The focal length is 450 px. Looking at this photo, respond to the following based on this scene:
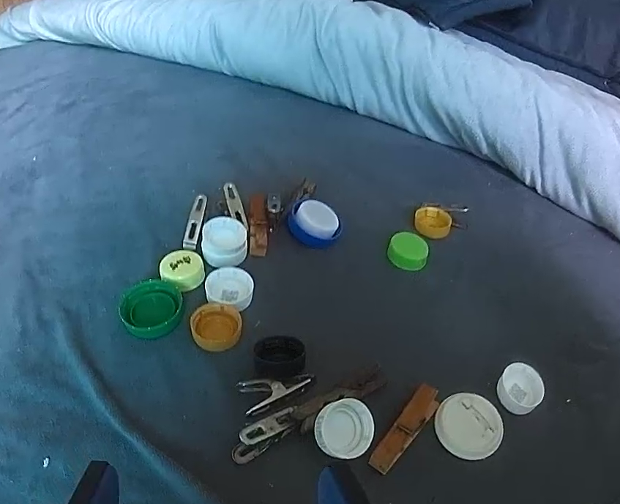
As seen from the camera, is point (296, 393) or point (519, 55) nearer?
point (296, 393)

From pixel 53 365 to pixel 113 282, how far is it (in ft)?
0.25

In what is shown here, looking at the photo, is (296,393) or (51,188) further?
(51,188)

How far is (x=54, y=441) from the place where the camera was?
0.692ft

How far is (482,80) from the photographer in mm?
408

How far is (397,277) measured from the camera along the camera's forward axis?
32.2 cm

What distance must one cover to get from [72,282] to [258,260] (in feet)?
0.46

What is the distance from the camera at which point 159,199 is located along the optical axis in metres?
0.38

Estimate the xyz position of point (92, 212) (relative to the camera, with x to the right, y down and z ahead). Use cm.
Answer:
(-18.6, -4.0, 36.1)

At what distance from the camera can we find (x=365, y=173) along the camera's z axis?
41.8cm

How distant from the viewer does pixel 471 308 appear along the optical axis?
305 mm

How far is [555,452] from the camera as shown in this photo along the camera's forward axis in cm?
22.8

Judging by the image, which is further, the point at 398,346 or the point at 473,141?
the point at 473,141

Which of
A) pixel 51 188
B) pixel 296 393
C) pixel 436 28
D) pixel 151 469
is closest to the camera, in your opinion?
pixel 151 469

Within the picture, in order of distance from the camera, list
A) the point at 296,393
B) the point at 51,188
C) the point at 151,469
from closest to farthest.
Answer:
the point at 151,469
the point at 296,393
the point at 51,188

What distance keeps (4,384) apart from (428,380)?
0.27m

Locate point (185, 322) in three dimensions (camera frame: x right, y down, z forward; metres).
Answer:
(-0.080, 0.045, 0.279)

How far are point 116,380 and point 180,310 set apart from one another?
0.197 feet

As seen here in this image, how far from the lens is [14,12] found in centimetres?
84.1

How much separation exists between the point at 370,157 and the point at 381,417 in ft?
0.90

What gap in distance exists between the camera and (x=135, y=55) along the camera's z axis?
67.3 centimetres

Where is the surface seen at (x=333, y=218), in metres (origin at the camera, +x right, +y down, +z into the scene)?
(0.018, -0.026, 0.344)

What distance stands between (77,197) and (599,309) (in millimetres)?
466
